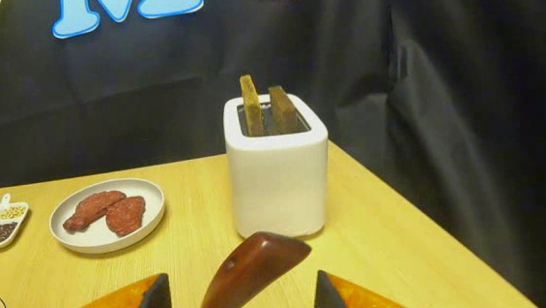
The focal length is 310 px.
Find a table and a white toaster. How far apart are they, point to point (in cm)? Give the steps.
Table: pixel (396, 250), depth ≈ 32.8 cm
White toaster: pixel (275, 168), depth ≈ 32.4 cm
Offset across the image ≈ 19.4 cm
Depth offset = 32.8 - 32.4 = 0.4 cm
Straight-line distance = sqrt(offset across the image^2 + depth offset^2) = sqrt(19.4^2 + 0.4^2) = 19.4 cm
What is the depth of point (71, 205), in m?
0.47
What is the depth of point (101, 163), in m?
0.71
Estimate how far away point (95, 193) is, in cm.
50.7
